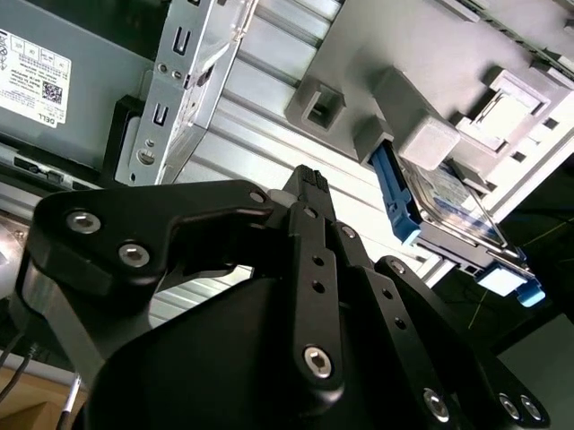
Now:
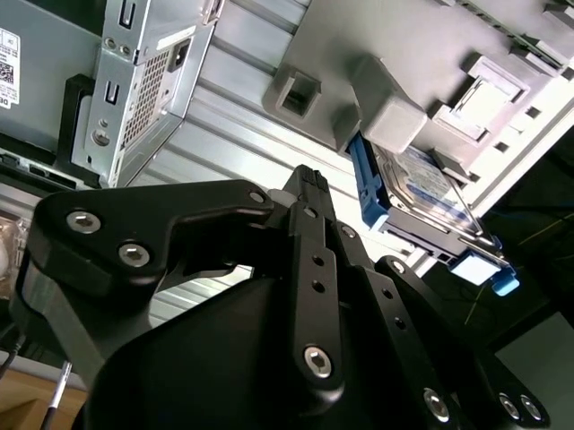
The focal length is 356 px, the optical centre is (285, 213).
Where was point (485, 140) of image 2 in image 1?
[504, 150]
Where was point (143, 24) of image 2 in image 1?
[197, 51]
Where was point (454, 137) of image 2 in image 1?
[473, 148]
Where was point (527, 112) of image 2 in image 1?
[545, 123]
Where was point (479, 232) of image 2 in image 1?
[504, 244]
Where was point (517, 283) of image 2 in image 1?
[542, 294]
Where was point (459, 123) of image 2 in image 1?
[479, 134]
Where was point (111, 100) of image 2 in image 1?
[159, 122]
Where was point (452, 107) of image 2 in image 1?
[472, 119]
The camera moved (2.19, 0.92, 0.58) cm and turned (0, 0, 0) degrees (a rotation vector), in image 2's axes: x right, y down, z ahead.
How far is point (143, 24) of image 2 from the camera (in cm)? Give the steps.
Match in image 1: (197, 51)
Lens distortion: small
Without the rotation = (197, 51) rotated by (0, 0, 0) degrees = (197, 51)
Parallax in x = 197 − 143 = 54 px
Pixels from centre = 197 − 285 = -88 px
Depth = (focal length × move right − pixels from centre × move ahead) ÷ parallax = (356 × 2.19 − (-88) × 0.58) ÷ 54 = (779.64 − (-51.04)) ÷ 54 = 830.68 ÷ 54 = 15.4 cm
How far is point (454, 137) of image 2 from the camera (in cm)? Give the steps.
Match in image 1: (473, 148)
Lens distortion: small
Without the rotation = (473, 148) rotated by (0, 0, 0) degrees = (473, 148)
Parallax in x = 473 − 454 = 19 px
Pixels from centre = 473 − 285 = 188 px
Depth = (focal length × move right − pixels from centre × move ahead) ÷ parallax = (356 × 2.19 − 188 × 0.58) ÷ 19 = (779.64 − 109.04) ÷ 19 = 670.6 ÷ 19 = 35.3 cm
